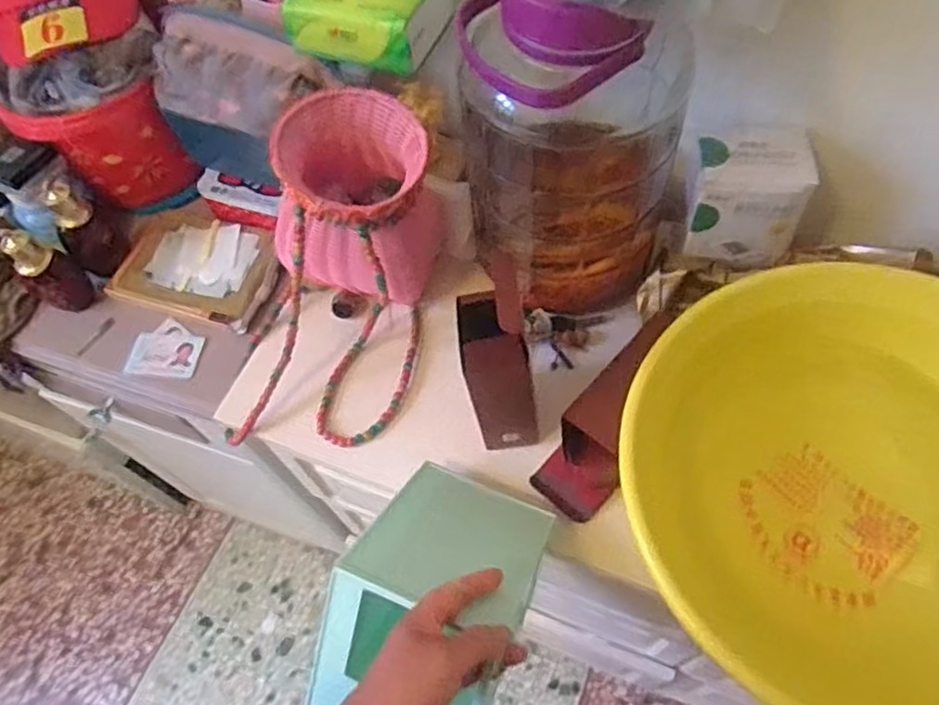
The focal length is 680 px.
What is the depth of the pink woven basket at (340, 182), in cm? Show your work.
Edge pixels: (361, 88), (362, 296)
Real span ≈ 20.4 cm
Span in pixels = sqrt((362 - 361)^2 + (296 - 88)^2) = 208 px
Distance = focal length * real span / span in pixels = 680 * 20.4 / 208 = 66.7 cm
